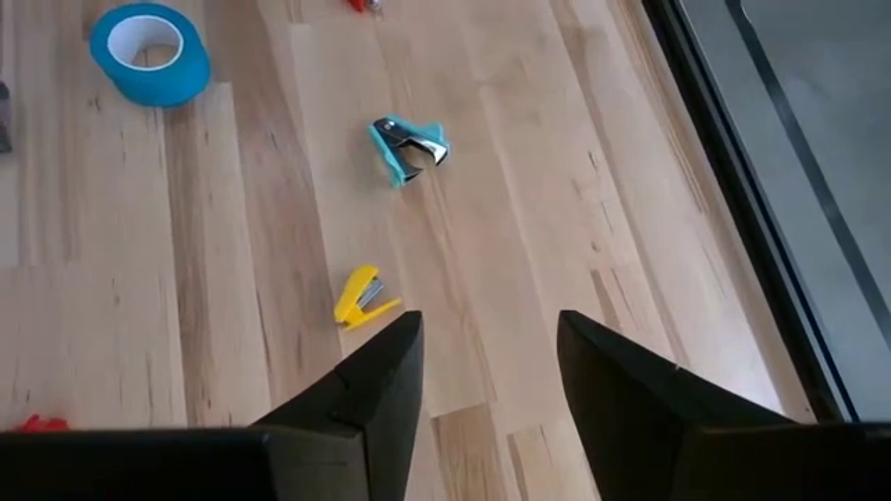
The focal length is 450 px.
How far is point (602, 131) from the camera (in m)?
0.37
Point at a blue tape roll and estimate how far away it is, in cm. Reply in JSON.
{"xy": [137, 27], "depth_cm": 29.0}
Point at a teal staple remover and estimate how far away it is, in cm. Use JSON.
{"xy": [397, 134], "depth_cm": 31.2}
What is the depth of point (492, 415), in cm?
28.3
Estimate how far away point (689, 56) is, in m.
0.39
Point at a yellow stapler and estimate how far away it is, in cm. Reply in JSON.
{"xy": [364, 287], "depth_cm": 27.4}
